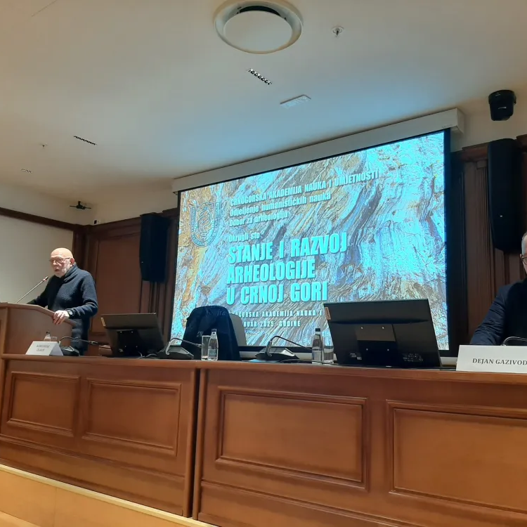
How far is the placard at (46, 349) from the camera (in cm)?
376.8
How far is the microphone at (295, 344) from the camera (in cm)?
308.2
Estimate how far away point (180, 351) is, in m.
3.190
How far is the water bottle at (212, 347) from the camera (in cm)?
300.6
